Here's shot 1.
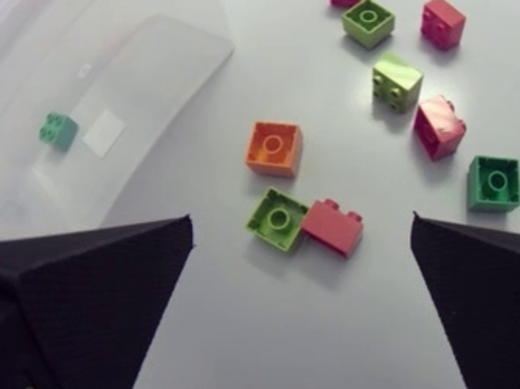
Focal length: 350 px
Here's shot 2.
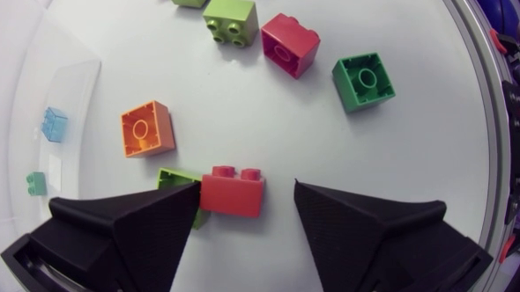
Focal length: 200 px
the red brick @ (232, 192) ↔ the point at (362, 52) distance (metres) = 0.139
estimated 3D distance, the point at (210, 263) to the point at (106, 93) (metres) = 0.176
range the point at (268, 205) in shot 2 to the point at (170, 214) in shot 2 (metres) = 0.072
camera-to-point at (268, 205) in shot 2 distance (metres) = 0.126
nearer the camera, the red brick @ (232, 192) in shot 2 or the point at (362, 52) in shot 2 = red brick @ (232, 192) in shot 2
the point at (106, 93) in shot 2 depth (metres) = 0.143
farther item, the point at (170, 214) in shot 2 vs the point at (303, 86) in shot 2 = point at (303, 86) in shot 2
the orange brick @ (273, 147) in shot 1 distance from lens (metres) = 0.240
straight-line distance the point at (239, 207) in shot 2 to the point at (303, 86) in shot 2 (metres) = 0.089
